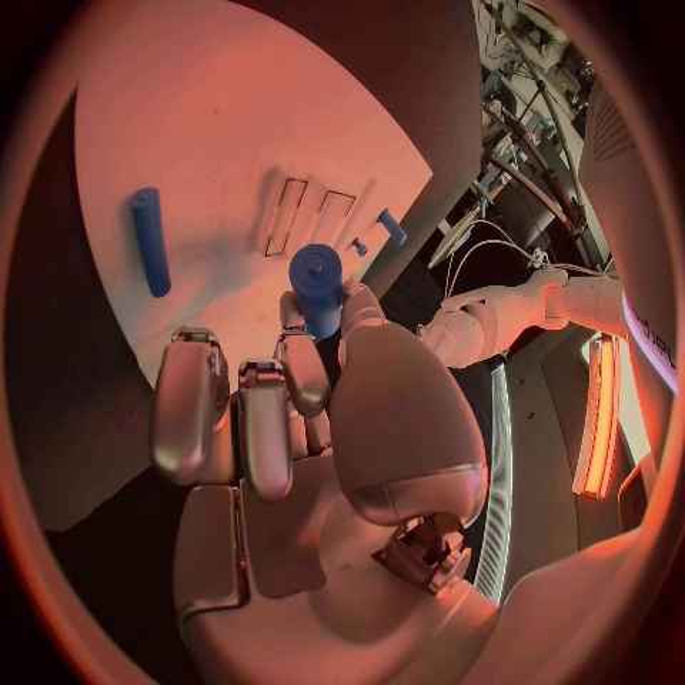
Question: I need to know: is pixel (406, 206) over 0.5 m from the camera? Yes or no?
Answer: no

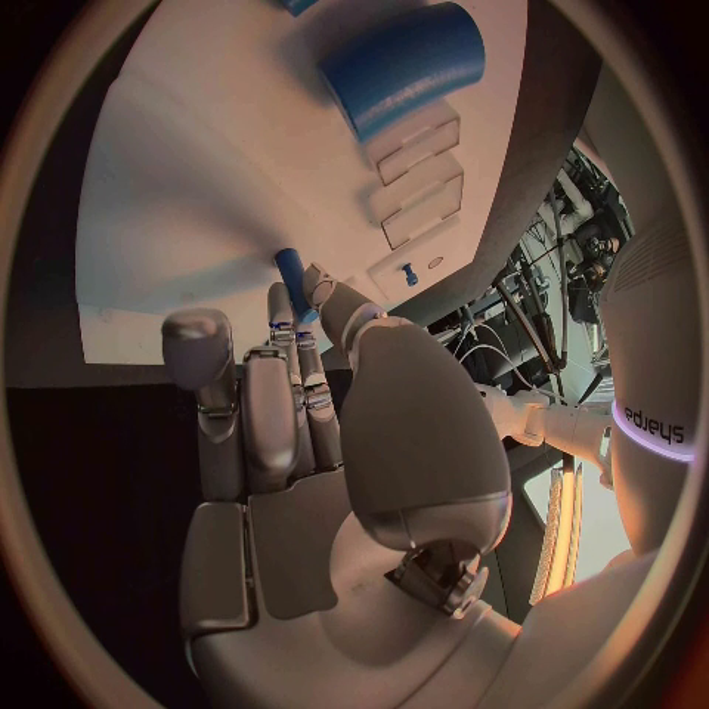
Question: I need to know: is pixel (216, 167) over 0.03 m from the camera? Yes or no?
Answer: yes

